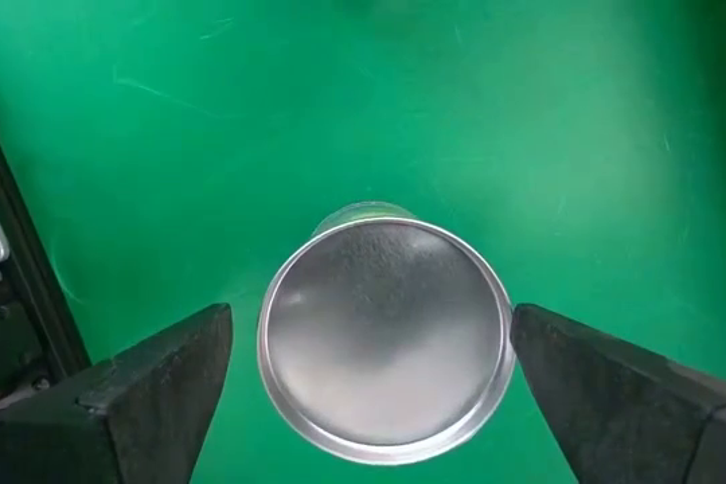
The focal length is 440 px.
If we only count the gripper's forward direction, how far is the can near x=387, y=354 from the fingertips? 0.8 cm.
